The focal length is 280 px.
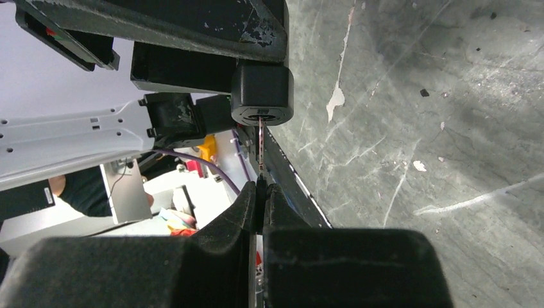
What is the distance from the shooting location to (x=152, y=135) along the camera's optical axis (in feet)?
1.27

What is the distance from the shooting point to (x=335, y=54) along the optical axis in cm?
19.7

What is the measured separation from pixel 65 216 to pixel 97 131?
3.37 meters

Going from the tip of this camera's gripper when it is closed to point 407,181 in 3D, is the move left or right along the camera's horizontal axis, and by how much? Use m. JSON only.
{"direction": "right", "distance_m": 0.084}

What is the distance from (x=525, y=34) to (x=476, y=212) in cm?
7.8

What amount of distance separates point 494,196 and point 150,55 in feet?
0.60

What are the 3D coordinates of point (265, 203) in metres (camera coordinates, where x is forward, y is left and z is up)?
(0.111, 0.004, -0.020)

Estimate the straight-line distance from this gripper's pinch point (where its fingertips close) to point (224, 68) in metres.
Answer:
0.07

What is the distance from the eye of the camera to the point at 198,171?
148.6cm

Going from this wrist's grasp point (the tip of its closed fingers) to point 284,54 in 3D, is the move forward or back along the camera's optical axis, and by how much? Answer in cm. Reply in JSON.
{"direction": "back", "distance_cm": 4.2}

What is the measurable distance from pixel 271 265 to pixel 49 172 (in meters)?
0.45

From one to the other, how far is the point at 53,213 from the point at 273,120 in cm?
378.2

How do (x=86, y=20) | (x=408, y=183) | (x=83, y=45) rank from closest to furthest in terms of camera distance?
(x=86, y=20) → (x=83, y=45) → (x=408, y=183)

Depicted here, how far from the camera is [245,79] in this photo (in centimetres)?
10.9

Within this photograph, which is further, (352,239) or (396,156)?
(396,156)

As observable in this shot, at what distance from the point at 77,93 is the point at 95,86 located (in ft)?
0.14

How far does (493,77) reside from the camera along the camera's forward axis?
0.11 m

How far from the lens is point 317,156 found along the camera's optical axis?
0.27 m

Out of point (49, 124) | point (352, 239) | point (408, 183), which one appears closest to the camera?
point (352, 239)

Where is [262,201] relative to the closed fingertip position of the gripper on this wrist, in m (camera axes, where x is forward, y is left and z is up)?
(-0.034, 0.000, -0.001)

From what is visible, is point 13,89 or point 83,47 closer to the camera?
point 83,47

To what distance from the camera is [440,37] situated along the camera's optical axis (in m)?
0.12

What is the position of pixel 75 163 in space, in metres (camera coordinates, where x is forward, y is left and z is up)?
(0.366, 0.268, -0.015)

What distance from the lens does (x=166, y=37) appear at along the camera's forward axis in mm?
97

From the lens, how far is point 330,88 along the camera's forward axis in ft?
0.70

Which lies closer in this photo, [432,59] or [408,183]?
[432,59]

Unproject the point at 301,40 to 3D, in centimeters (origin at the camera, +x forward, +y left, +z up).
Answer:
(23.4, -2.1, 9.5)
